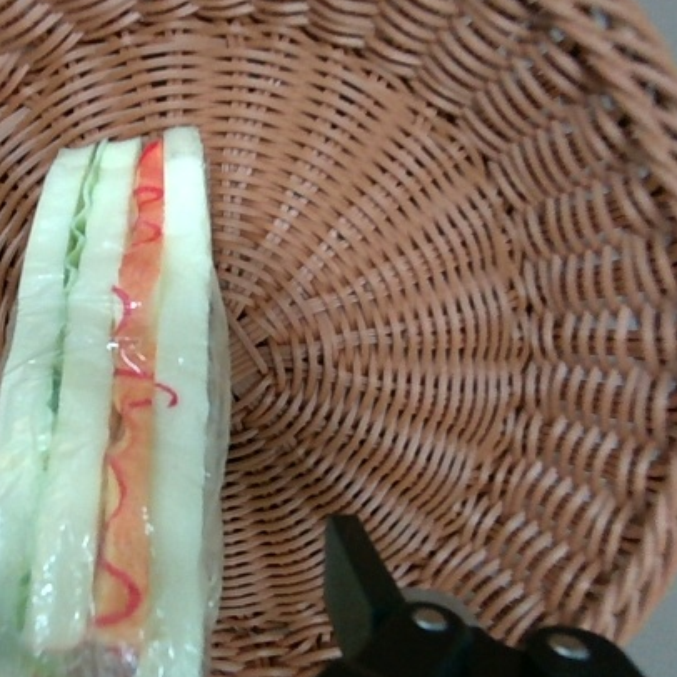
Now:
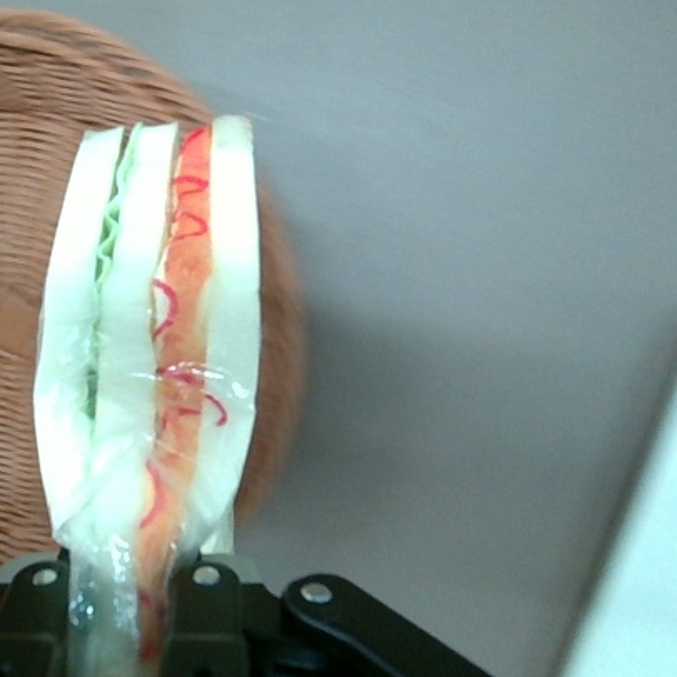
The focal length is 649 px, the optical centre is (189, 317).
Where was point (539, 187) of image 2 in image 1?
out of view
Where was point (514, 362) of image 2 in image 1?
out of view
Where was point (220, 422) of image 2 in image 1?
moved
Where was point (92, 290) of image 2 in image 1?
moved
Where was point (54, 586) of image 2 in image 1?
on the gripper
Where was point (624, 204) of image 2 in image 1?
out of view
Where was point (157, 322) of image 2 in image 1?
moved
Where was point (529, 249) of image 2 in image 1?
out of view
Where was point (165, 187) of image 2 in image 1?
moved
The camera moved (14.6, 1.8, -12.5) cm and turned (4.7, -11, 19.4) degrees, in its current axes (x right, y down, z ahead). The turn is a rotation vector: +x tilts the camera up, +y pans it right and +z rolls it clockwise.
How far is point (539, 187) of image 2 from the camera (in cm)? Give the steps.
Same point in image 1: out of view, so can't triangulate
Estimated depth ≈ 30.0 cm
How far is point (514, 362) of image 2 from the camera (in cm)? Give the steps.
Same point in image 1: out of view, so can't triangulate
Estimated depth ≈ 31.4 cm
